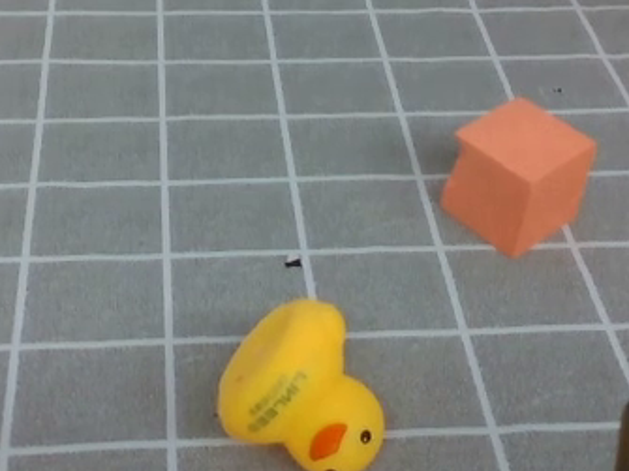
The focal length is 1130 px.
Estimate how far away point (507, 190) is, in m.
0.41
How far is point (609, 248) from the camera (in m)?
0.43
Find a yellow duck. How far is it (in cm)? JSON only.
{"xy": [290, 393], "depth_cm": 32.2}
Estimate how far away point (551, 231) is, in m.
0.43
